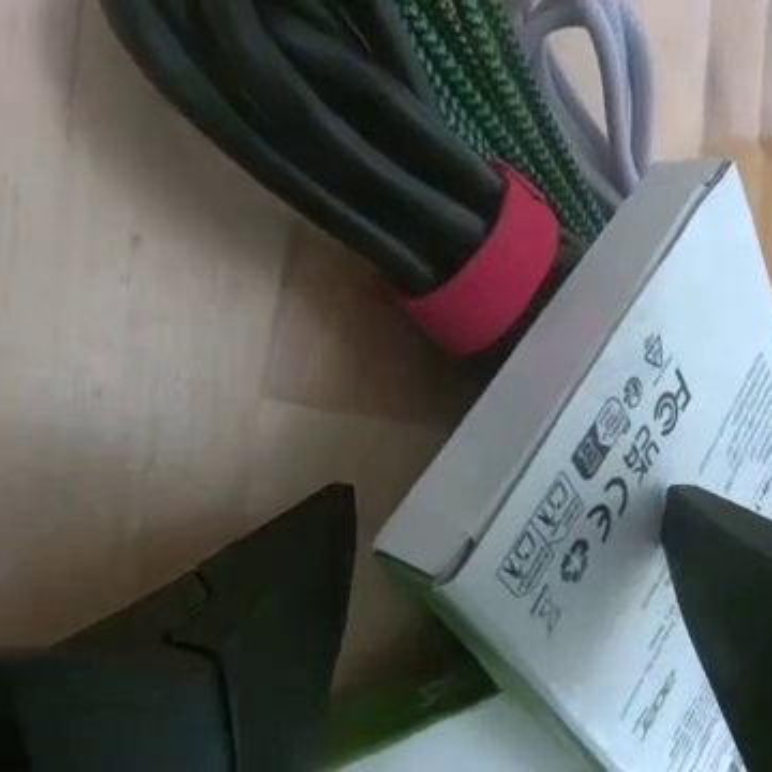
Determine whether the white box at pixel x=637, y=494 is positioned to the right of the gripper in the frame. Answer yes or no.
yes
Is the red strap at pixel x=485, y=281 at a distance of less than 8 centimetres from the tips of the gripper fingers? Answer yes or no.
yes
